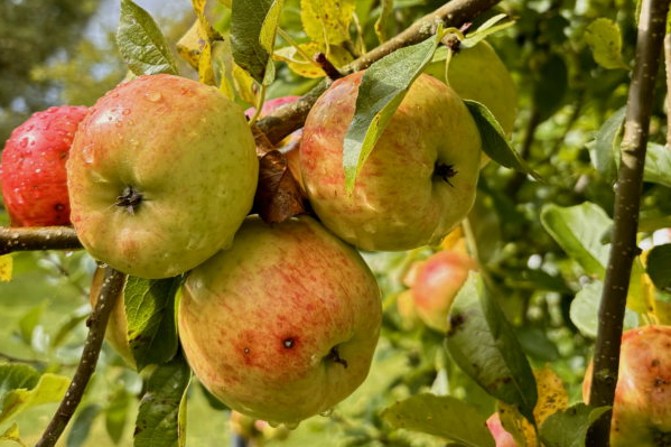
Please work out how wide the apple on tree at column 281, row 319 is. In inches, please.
roughly 2.8 inches
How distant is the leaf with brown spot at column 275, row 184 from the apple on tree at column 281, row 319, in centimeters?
roughly 4.8 centimeters
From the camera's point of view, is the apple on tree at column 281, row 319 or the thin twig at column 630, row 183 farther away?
the thin twig
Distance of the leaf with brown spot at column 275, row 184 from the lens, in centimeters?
roughly 41.2 centimeters
